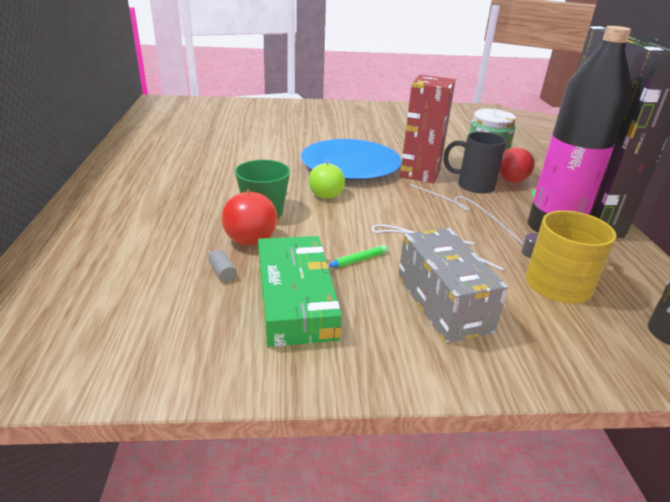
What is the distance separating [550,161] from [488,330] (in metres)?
0.32

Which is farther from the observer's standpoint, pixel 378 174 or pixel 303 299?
pixel 378 174

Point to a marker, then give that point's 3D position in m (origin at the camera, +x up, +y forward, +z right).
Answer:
(358, 256), at (-0.008, 0.735, 0.034)

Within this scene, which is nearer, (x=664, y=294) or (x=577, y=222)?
(x=664, y=294)

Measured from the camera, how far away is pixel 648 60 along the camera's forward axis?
0.70m

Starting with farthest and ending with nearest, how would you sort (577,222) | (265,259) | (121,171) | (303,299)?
(121,171), (577,222), (265,259), (303,299)

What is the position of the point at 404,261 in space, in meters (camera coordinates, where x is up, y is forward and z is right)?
(-0.014, 0.685, 0.094)

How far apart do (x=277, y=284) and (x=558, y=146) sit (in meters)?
0.47

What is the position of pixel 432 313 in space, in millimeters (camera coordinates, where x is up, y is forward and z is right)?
(-77, 627, 120)

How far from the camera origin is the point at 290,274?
63.9 cm

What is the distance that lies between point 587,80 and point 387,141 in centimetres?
50.4

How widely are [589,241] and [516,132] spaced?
0.61 m

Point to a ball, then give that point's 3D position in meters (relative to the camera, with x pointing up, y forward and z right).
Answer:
(517, 165), at (0.161, 0.954, 0.341)

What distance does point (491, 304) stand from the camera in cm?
59.4

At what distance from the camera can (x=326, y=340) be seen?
0.60 m

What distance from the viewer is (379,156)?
41.58 inches

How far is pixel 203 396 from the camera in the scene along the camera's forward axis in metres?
0.52

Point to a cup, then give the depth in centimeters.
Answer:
(265, 174), 85.3 centimeters

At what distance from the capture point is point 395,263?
2.434ft

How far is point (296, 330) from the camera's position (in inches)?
22.80
